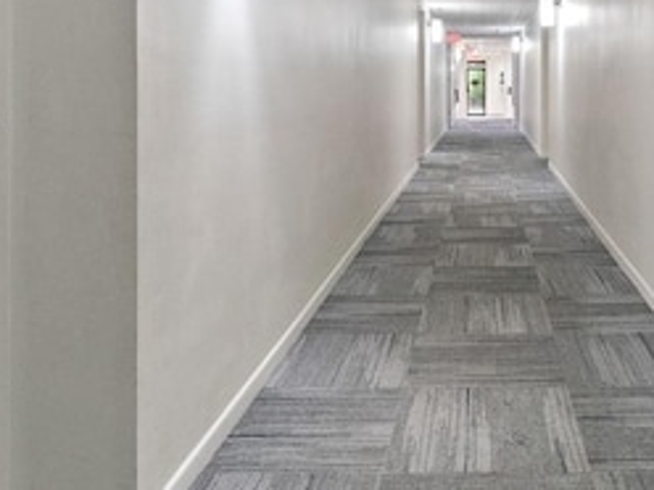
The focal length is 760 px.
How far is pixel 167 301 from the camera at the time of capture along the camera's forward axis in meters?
2.14

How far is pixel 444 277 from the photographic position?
4.41 m

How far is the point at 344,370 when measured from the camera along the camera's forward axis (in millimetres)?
3147

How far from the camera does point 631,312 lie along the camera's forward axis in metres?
3.61

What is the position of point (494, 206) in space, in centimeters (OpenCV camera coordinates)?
(149, -33, 664)

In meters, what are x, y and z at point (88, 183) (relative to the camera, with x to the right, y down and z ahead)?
(-0.53, -0.16, 1.94)

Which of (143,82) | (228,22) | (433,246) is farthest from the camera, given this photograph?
(433,246)

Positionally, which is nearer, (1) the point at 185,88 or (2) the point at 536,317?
(1) the point at 185,88

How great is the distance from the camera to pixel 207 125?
7.72 feet

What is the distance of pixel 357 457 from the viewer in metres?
2.47

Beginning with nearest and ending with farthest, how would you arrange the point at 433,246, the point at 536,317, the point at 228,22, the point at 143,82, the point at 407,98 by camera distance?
1. the point at 143,82
2. the point at 228,22
3. the point at 536,317
4. the point at 433,246
5. the point at 407,98

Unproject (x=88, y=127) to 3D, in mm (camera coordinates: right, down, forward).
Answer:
(-535, -286, 1920)

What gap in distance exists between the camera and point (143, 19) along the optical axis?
1892 mm

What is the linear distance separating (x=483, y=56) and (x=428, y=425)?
77.4 feet

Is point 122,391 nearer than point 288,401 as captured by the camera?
Yes

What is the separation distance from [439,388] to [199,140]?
129cm

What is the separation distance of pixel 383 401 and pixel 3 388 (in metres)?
1.25

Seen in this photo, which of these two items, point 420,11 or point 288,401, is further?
point 420,11

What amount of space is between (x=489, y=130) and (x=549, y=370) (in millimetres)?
14389

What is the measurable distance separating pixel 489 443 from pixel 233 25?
5.13 ft

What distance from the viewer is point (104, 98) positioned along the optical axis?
6.23 feet

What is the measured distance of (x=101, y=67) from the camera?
1.89m

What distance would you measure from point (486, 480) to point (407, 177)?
6101 millimetres
